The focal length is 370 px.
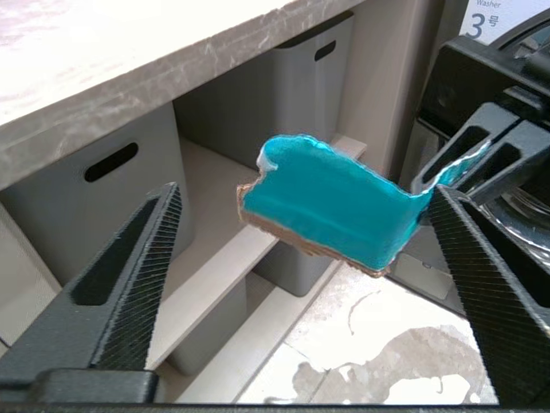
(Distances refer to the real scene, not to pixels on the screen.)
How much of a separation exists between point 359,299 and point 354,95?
0.64 m

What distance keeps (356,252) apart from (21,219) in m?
0.40

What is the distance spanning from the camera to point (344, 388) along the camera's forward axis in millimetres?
976

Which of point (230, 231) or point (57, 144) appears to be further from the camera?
point (230, 231)

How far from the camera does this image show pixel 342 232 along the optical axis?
0.15m

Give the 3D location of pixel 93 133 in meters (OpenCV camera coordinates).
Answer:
(-0.132, -0.053, 0.270)

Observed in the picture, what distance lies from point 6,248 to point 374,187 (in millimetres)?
288

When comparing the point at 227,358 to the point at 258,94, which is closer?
the point at 258,94

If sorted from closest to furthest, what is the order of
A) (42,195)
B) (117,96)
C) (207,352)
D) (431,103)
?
(431,103), (117,96), (42,195), (207,352)

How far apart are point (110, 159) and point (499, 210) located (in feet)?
2.58

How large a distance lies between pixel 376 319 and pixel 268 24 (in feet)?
3.15

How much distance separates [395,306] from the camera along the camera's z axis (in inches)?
45.39

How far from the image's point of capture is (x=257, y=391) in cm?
97.5

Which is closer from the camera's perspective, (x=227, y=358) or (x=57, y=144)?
(x=57, y=144)

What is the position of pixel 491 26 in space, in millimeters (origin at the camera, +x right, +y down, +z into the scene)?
(368, -307, 633)

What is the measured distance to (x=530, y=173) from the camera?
0.18m

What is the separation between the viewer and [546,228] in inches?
32.80

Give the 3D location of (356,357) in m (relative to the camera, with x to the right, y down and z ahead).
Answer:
(0.227, 0.424, 1.038)

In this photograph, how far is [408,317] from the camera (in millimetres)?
1121

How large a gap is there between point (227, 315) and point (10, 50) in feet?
2.37

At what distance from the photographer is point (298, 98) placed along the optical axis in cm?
72.2

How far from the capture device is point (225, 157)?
2.996ft

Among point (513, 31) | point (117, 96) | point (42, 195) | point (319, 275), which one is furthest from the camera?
point (319, 275)
